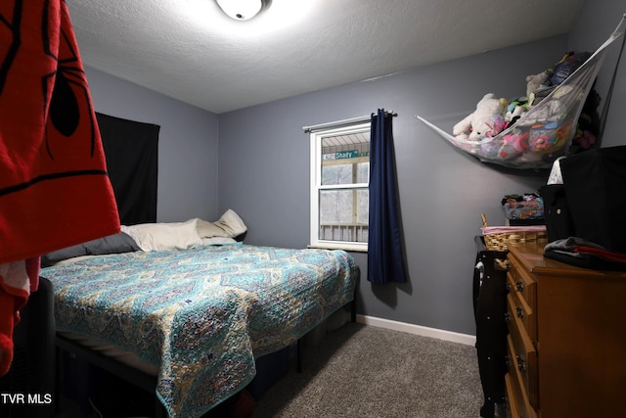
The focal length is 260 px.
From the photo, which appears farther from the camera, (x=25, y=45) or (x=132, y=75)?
(x=132, y=75)

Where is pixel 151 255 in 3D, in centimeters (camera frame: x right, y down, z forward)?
(-142, 41, 229)

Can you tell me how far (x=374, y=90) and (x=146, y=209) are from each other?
2.75 metres

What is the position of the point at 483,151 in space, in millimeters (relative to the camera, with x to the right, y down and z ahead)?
(1256, -425, 1924)

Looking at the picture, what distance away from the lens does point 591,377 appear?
70 centimetres

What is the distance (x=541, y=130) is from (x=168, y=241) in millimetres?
3099

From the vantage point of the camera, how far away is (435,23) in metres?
1.86

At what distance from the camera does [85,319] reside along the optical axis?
3.98 ft

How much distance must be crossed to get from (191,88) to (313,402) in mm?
3121

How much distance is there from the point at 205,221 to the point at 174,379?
2514 mm

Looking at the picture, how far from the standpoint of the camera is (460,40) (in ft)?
6.70

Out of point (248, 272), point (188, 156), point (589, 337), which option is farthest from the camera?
point (188, 156)

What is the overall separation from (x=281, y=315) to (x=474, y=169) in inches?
77.1

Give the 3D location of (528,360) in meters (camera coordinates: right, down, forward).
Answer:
(0.65, 0.46, 0.79)

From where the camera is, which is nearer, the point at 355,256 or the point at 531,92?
the point at 531,92

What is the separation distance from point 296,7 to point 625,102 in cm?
175

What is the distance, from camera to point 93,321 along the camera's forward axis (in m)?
1.19

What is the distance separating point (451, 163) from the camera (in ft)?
7.59

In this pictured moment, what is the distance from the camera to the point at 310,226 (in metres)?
2.99

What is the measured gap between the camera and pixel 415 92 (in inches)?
97.0

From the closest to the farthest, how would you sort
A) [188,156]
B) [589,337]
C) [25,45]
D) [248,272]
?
[25,45] < [589,337] < [248,272] < [188,156]

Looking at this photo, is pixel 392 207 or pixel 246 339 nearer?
pixel 246 339

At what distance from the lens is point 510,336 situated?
122cm
